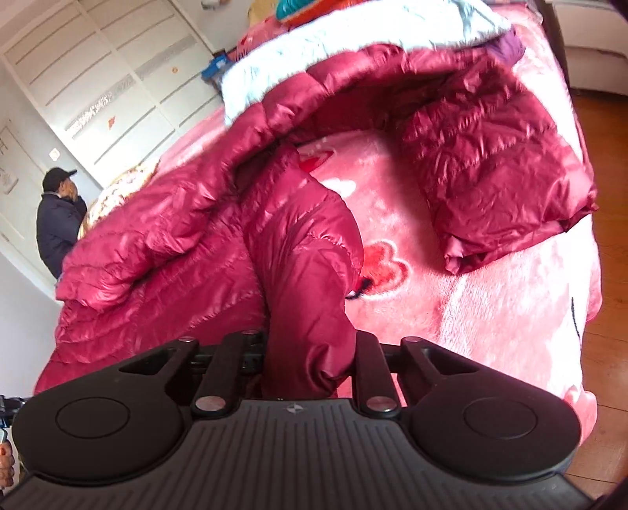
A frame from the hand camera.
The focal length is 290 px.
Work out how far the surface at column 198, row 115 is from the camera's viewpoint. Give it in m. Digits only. 2.29
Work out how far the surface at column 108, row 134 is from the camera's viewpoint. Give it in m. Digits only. 1.79
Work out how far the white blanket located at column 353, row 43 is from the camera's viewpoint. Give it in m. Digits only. 0.26
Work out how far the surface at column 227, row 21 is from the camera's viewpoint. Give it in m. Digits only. 1.71
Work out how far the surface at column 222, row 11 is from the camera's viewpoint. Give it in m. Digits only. 1.62
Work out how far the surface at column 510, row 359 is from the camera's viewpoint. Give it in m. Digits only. 0.11
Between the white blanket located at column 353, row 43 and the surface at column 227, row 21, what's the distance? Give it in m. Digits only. 2.27
